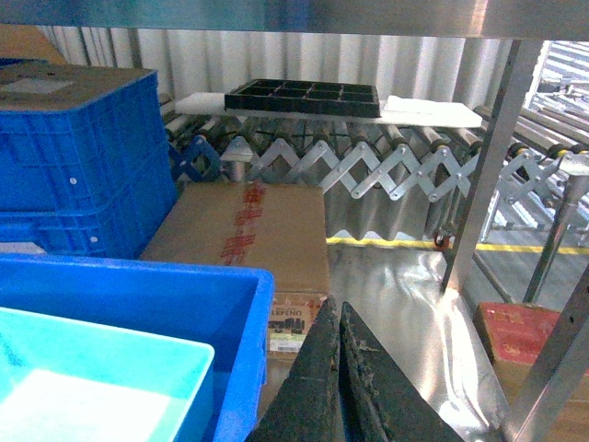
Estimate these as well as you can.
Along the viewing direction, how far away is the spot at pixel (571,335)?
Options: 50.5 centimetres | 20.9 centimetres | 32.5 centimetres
50.5 centimetres
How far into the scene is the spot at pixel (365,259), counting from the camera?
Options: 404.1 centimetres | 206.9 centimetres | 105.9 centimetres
105.9 centimetres
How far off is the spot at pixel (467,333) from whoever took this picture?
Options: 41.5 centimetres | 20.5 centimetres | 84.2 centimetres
84.2 centimetres
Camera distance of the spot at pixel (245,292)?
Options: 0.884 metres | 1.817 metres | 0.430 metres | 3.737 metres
0.430 metres
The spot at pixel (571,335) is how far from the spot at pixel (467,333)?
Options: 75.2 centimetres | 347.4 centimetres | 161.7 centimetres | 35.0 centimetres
35.0 centimetres
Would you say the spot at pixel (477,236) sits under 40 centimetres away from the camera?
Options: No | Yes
No
